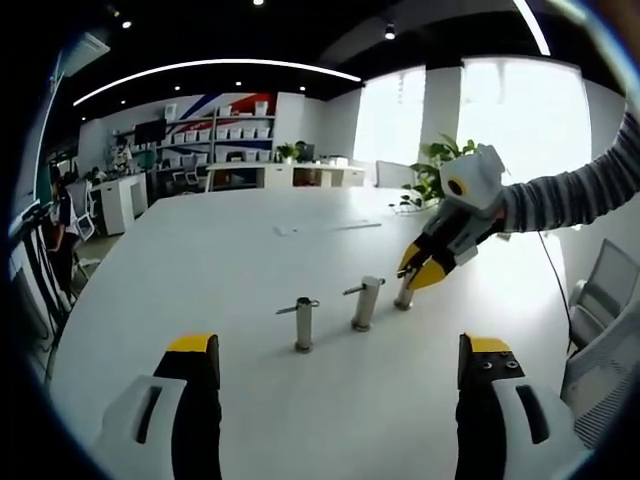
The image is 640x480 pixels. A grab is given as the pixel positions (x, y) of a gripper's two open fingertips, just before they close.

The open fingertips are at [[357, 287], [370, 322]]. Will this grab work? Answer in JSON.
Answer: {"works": true}

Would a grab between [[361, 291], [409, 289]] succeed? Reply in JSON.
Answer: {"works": false, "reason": "finger_hits_object"}

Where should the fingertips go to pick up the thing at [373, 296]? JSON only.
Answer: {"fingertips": [[334, 307], [391, 301]]}

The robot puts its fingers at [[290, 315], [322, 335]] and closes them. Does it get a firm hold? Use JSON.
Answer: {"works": true}

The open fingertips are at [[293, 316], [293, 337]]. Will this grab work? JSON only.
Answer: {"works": true}

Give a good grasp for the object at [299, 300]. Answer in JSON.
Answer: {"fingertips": [[273, 336], [322, 318]]}

